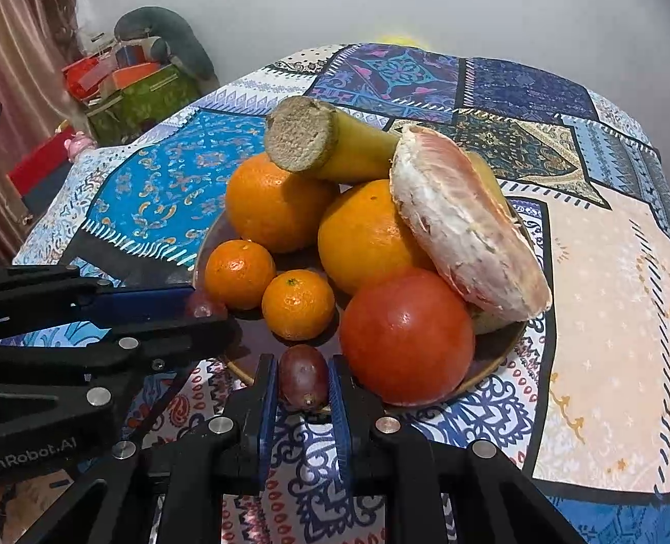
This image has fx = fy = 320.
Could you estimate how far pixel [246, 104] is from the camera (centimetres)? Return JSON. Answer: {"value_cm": 39.1}
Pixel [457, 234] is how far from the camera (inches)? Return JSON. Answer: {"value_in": 3.7}
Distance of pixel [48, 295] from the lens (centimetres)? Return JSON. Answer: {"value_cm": 9.6}
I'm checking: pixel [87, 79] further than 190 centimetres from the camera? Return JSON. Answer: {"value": false}
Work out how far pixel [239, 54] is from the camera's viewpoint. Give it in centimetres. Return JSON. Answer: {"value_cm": 116.9}
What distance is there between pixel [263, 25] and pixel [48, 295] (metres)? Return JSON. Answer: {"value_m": 1.437}
